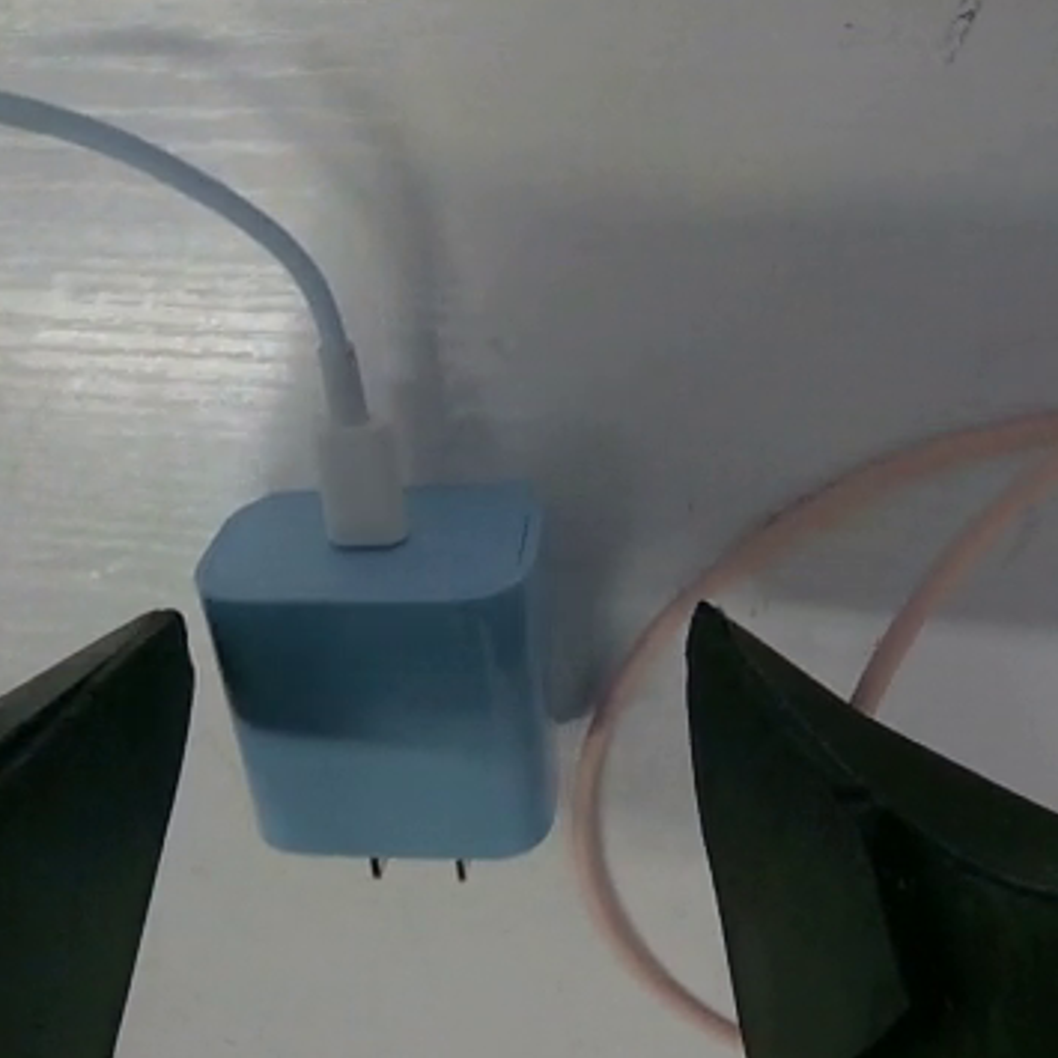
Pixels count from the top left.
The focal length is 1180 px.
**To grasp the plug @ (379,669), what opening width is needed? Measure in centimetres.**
About 4.0 cm, judging by the image.

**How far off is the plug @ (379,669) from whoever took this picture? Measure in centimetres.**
Somewhere near 14.0 cm.

